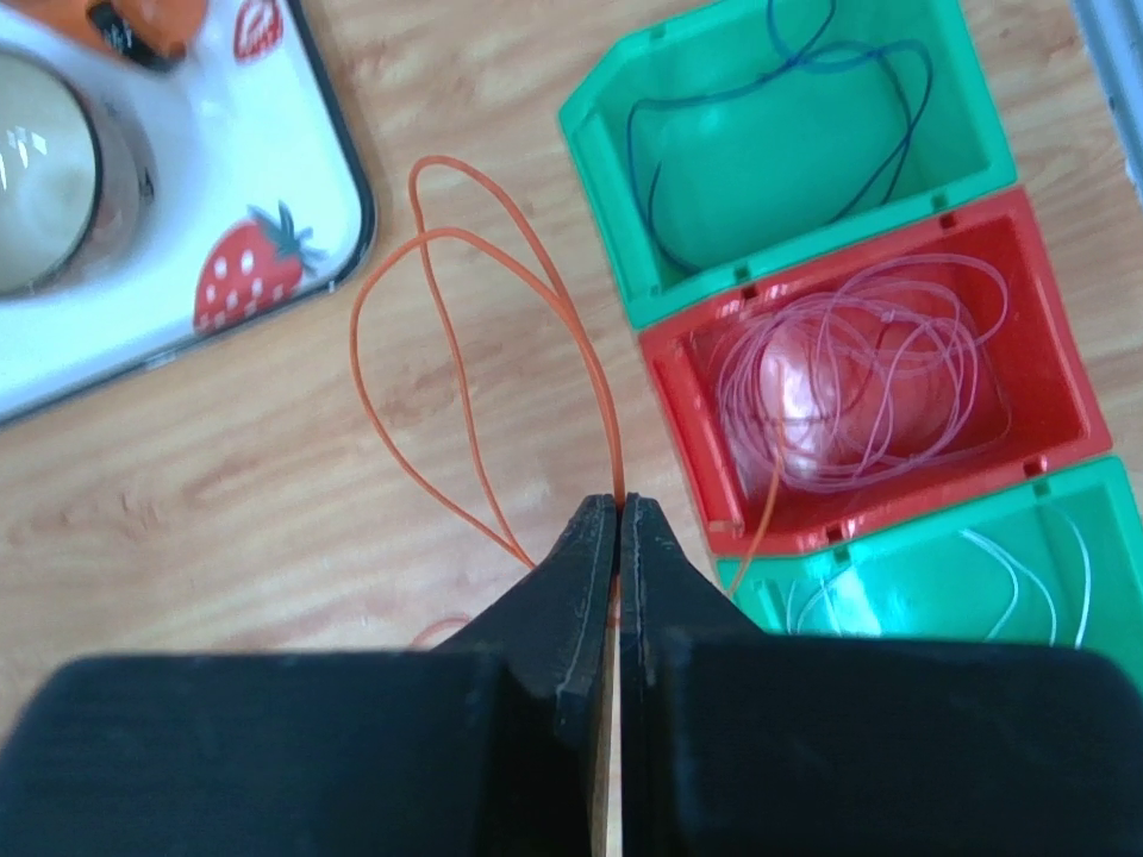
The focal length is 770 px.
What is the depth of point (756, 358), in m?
0.405
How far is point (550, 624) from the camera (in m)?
0.084
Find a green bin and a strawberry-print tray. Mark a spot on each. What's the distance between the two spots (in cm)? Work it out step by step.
Green bin: pixel (770, 152), depth ≈ 40.7 cm
Strawberry-print tray: pixel (257, 227), depth ≈ 43.5 cm
Difference in the image plane ≈ 28.8 cm
Depth difference = 43.5 - 40.7 = 2.8 cm
Total distance = √(difference in the image plane² + depth difference²) = √(28.8² + 2.8²) = 28.9 cm
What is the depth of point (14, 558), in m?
0.463
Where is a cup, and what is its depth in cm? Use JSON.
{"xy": [8, 182], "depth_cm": 42.0}
